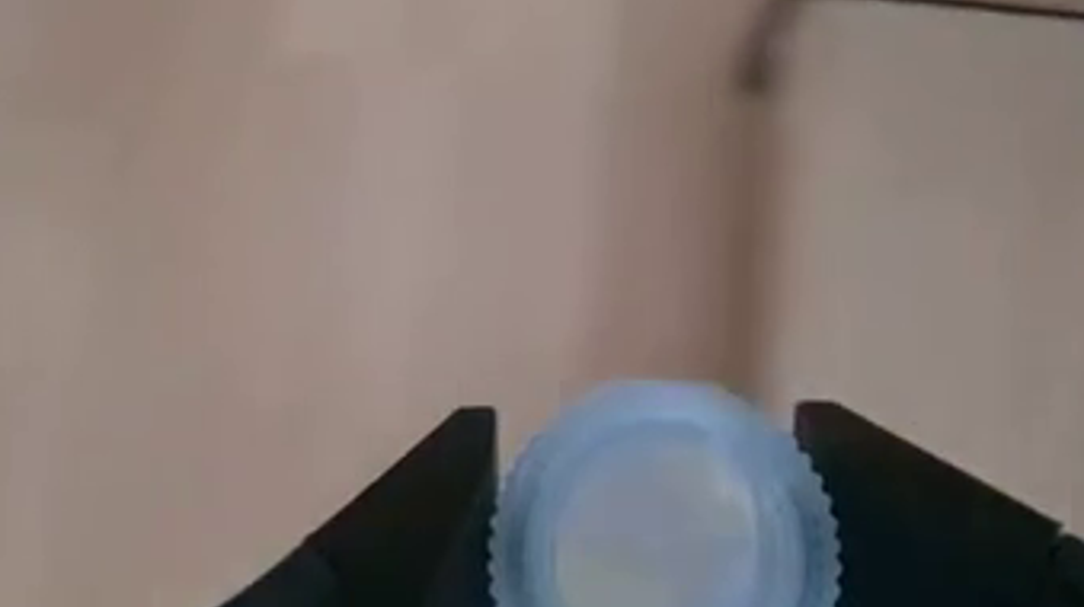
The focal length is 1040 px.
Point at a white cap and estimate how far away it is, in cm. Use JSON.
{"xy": [663, 544], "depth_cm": 8.7}
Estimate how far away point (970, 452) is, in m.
0.243
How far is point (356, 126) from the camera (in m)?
0.299
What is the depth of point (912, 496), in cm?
8.3
